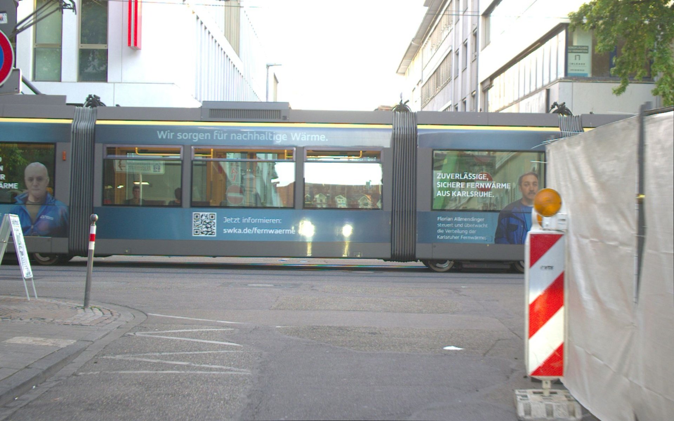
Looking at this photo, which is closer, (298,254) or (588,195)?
(588,195)

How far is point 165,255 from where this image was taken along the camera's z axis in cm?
2448

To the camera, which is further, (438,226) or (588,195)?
(438,226)

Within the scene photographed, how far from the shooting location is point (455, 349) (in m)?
12.5

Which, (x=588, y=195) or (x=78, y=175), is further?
(x=78, y=175)

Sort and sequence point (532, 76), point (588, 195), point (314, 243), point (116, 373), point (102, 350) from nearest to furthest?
point (588, 195)
point (116, 373)
point (102, 350)
point (314, 243)
point (532, 76)

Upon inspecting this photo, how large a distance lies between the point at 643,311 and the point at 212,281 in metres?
16.0

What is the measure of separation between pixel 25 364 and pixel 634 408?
5.85m

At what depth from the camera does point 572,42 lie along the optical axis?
35810mm

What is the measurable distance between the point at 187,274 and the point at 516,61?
2617cm

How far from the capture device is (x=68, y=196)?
24.5 m

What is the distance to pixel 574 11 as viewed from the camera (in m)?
35.3

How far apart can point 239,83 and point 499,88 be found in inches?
452

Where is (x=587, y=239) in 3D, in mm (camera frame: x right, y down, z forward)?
(1727, 227, 8238)

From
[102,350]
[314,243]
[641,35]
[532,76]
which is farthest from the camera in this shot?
[532,76]

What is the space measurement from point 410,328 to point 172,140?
11307 mm

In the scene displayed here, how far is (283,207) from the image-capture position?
80.4 ft

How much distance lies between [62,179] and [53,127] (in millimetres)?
1066

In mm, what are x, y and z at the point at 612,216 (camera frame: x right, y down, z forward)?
(1706, 60, 7388)

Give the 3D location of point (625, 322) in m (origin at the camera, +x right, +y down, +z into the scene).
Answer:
(1.70, 0.68, 7.04)

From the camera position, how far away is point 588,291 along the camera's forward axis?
7.97 meters

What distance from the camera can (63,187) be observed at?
80.4 feet

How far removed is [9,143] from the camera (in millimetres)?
24544
